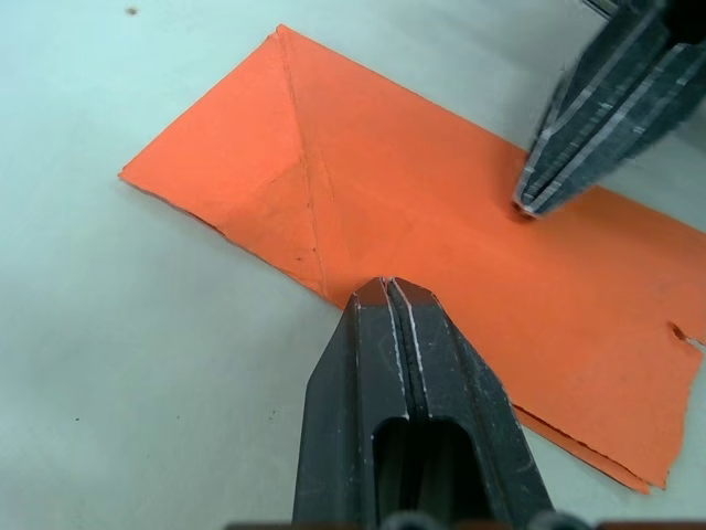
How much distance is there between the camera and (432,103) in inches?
5.08

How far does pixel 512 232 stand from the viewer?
0.113 meters

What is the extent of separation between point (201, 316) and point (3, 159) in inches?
2.59

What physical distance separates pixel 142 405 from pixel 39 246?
46 mm

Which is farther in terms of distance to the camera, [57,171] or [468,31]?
[468,31]

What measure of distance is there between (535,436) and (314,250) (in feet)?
0.210

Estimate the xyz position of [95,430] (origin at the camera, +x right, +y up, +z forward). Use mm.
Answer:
(-51, -33, 85)

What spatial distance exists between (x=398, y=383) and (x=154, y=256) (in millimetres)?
69

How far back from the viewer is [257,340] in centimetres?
9.6

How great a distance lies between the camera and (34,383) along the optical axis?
87mm

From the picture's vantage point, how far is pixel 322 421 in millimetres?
60

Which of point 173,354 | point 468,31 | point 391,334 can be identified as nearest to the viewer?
point 391,334

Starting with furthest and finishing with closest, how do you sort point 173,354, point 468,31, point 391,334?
point 468,31 → point 173,354 → point 391,334

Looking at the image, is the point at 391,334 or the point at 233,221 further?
the point at 233,221

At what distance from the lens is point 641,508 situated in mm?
89

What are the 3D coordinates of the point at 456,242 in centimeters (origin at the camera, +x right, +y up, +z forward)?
(2.6, 0.5, 10.9)

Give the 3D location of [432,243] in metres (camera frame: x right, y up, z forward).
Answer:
(0.020, 0.005, 0.109)

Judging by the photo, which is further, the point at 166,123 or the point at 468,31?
the point at 468,31

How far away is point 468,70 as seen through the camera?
137 millimetres

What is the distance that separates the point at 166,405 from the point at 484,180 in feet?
0.314

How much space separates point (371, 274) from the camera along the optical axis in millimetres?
103

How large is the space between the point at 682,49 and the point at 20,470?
0.539 feet

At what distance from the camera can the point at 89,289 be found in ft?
0.317
